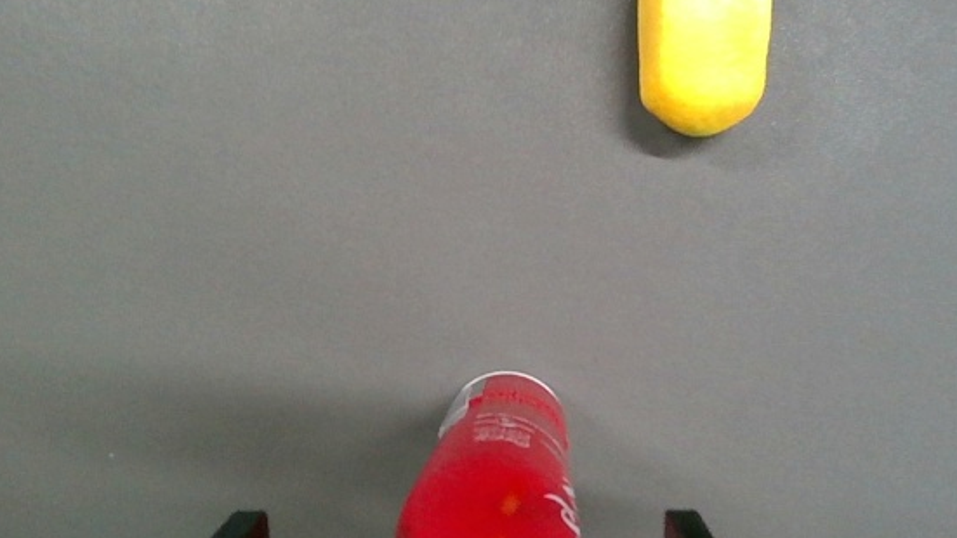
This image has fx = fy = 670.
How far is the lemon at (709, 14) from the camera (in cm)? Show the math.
Physical size ≈ 4.6 cm
Endpoints: (638, 14), (770, 14)
Apparent size = 770 − 638 = 132 px
Depth = focal length × physical size ÷ apparent size = 670 × 4.6 ÷ 132 = 23.3 cm
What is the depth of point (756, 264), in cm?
28.1
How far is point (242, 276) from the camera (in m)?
0.289
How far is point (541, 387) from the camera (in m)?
0.286
